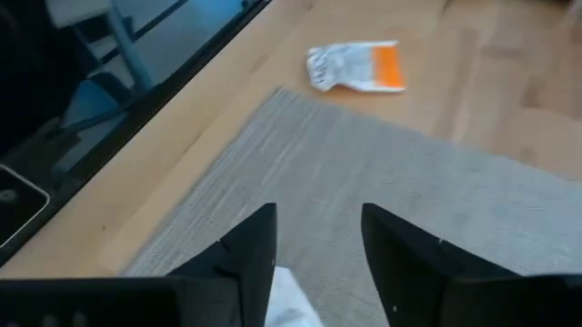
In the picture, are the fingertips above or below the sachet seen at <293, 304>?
above

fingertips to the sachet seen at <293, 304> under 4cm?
no

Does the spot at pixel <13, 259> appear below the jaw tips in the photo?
yes

